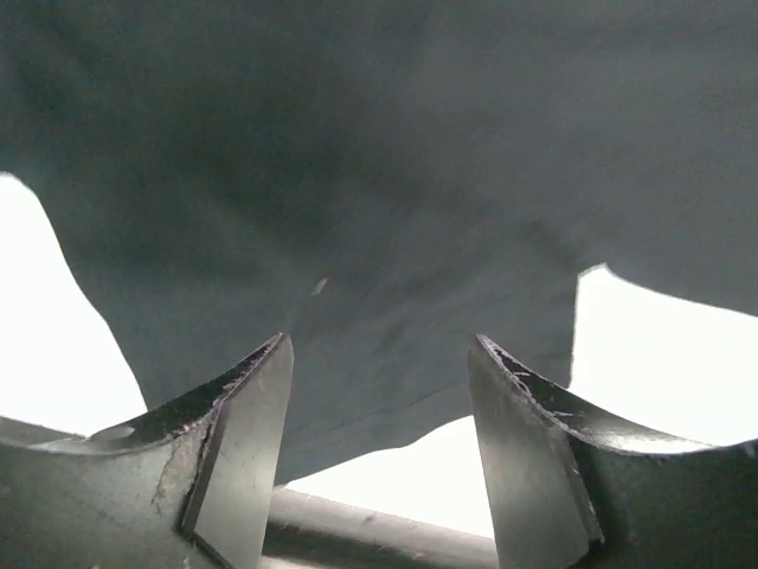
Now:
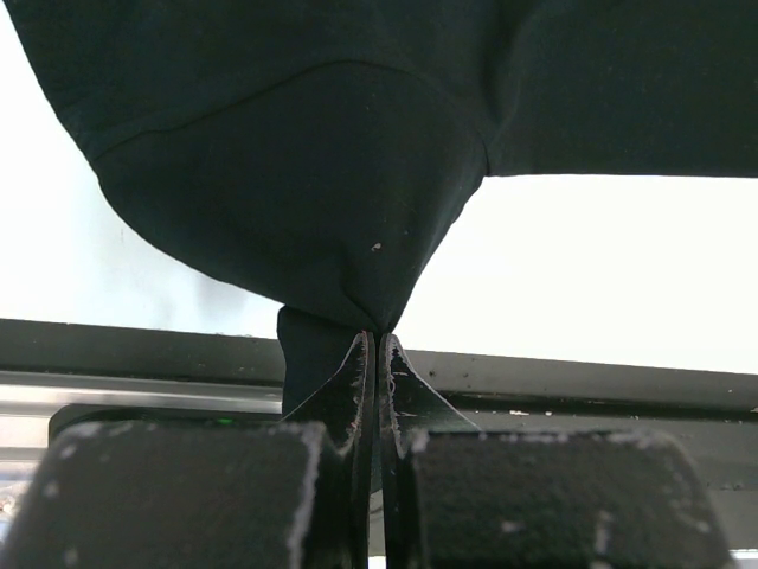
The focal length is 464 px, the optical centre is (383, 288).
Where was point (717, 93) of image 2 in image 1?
out of view
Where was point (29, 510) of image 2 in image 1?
on the gripper
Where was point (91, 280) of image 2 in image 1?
out of view
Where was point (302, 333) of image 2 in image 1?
moved
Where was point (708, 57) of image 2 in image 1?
out of view
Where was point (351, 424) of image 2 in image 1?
on the gripper
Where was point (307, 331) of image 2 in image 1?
moved
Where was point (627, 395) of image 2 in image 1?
out of view
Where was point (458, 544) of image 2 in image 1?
on the gripper
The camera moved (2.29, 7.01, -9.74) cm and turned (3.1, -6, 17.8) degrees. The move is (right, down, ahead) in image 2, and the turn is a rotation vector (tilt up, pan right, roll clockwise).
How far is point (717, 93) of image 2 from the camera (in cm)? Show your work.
Same point in image 1: out of view, so can't triangulate
Estimated depth ≈ 27.0 cm
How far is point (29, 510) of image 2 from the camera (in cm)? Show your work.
Same point in image 1: it moves with the camera, so can't triangulate
Estimated depth ≈ 3.1 cm
